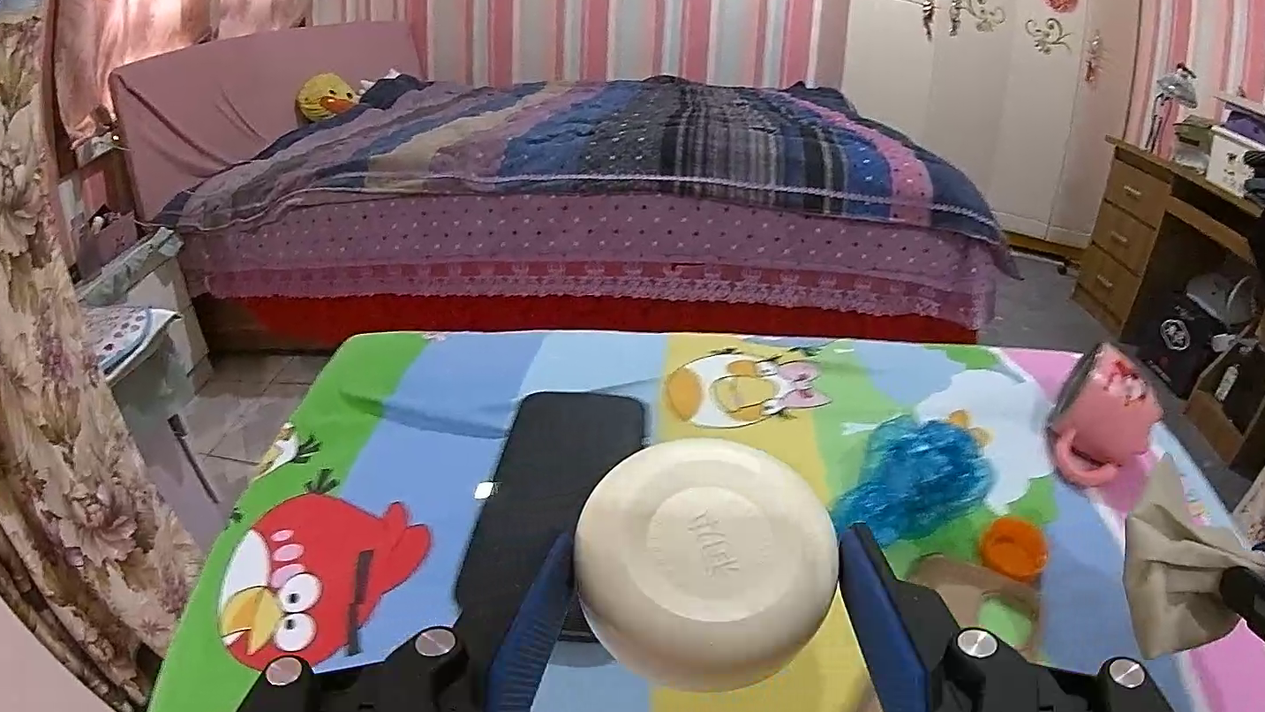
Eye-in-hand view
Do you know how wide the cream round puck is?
0.054 metres.
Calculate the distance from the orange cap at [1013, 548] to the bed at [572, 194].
0.928 metres.
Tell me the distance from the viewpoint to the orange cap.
0.256 metres.
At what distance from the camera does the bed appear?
0.945 metres.
